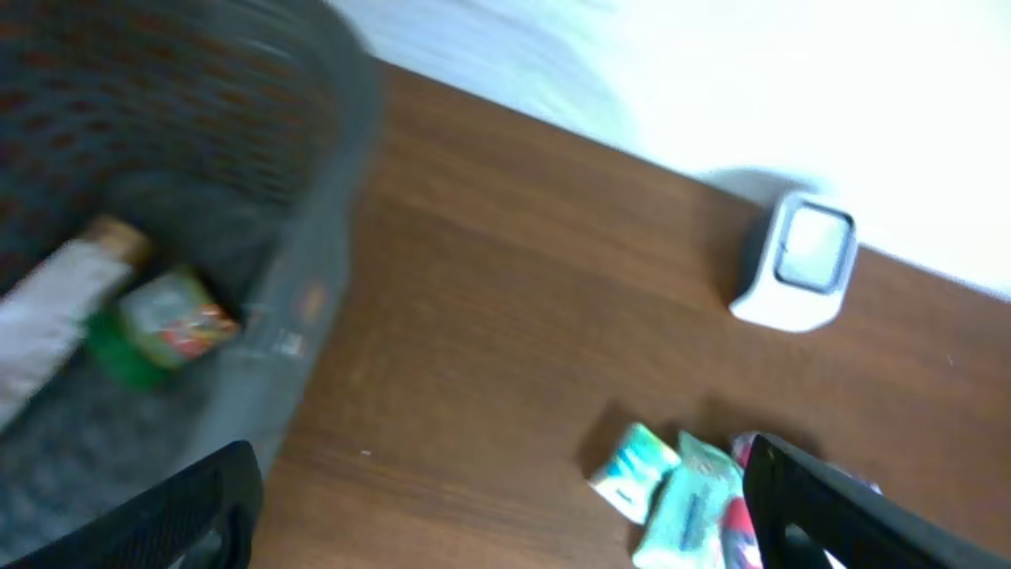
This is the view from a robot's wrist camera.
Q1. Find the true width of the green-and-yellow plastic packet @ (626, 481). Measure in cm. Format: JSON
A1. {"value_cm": 4.7}

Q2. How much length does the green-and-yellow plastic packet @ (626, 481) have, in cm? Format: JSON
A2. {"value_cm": 7.3}

